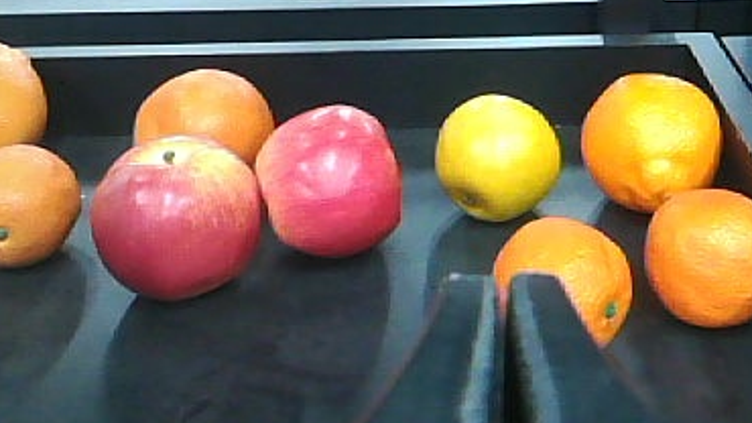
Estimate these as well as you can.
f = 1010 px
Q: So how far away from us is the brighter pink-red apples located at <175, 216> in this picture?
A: 56.2 cm.
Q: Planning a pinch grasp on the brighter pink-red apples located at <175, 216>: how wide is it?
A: 9.3 cm.
